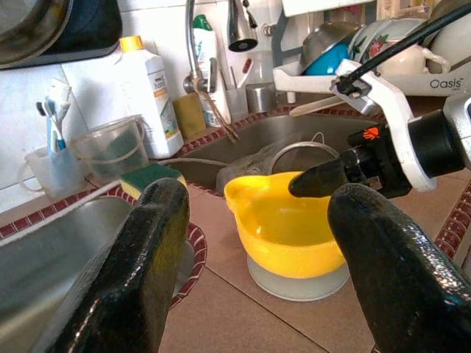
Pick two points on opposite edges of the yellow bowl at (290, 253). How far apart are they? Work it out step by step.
Real size ≈ 11.6 cm
Edge pixels: (271, 175), (303, 301)
Apparent size = √((303 - 271)² + (301 - 175)²) = 130 px
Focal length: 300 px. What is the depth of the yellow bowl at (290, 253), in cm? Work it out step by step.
Distance from the camera = focal length · real size / apparent size = 300 · 11.6 / 130 = 26.8 cm
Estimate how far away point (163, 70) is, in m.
0.571
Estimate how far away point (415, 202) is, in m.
0.336
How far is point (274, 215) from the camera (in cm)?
28.8
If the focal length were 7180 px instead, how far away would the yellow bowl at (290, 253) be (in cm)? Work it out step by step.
Distance from the camera = focal length · real size / apparent size = 7180 · 11.6 / 130 = 640.7 cm
